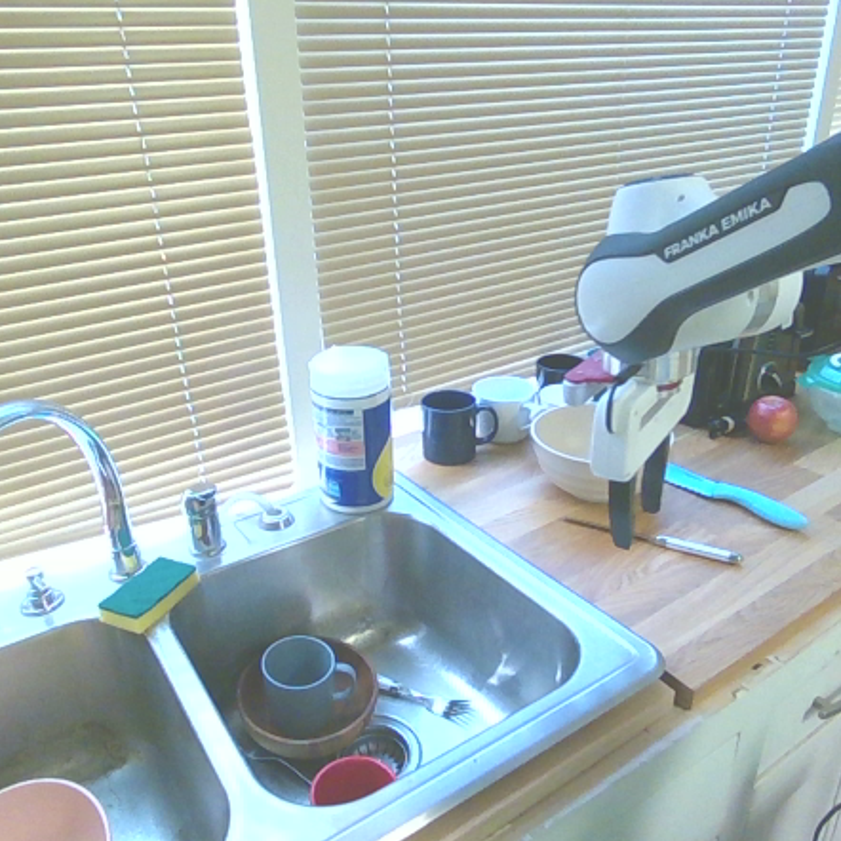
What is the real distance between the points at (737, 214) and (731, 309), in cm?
11.7
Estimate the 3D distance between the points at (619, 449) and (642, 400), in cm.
5.1
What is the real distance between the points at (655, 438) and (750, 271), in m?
0.29
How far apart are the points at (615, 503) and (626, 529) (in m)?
0.03
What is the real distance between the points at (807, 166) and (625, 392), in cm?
27.4
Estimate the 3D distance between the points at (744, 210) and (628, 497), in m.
0.33
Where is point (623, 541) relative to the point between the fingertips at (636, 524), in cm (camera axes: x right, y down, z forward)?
-2.7, 1.1, -3.9
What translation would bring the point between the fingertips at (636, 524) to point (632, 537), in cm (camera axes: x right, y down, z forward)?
-1.9, 0.6, -4.5
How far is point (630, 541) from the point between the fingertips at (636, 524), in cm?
5.0
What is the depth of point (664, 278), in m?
0.52
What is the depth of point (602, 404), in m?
0.67
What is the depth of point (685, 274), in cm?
50.6
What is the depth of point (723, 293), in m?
0.49
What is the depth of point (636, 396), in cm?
66.5
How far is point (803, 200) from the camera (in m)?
0.43
